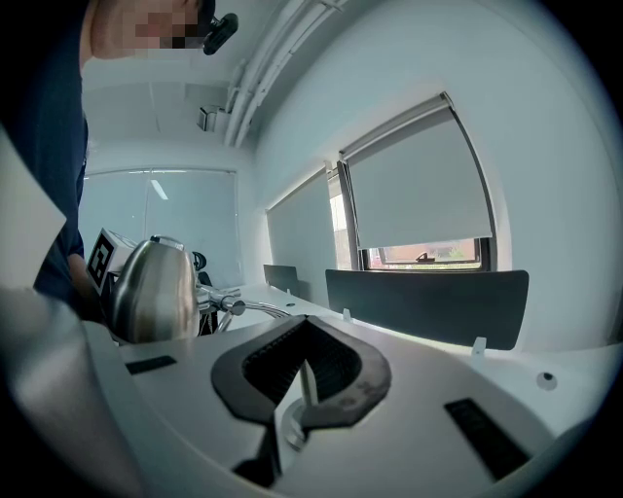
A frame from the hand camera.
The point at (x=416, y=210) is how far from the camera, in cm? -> 62.1 centimetres
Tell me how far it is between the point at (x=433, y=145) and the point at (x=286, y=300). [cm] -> 137.3 centimetres
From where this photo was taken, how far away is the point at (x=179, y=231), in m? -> 1.443 metres
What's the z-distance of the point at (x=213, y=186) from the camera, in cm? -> 171.2 centimetres
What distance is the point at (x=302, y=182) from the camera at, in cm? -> 131.8 centimetres
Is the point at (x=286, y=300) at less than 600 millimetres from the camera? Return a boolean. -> false
